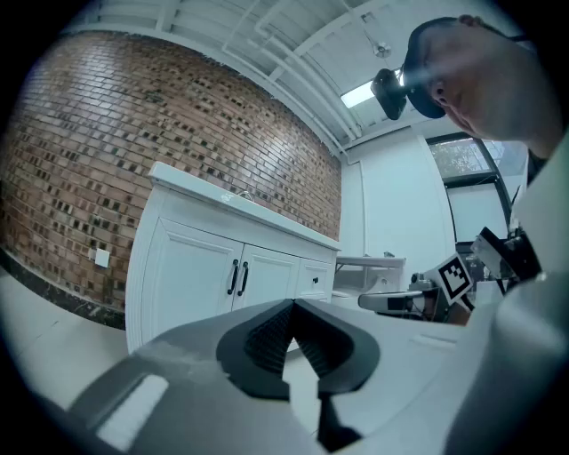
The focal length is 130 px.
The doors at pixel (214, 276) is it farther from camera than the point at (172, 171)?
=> Yes
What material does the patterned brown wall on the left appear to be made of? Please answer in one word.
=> Brick
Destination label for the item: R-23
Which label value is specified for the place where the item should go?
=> Label R-23
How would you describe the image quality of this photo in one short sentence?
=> The image is brightly lit but slightly hazy, with strong fisheye distortion and dark corners.
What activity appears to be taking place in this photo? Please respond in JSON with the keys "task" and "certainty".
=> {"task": "a person wearing a head-mounted device appears to be operating or demonstrating with a gripper", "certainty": "low"}
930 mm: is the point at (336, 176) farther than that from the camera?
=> Yes
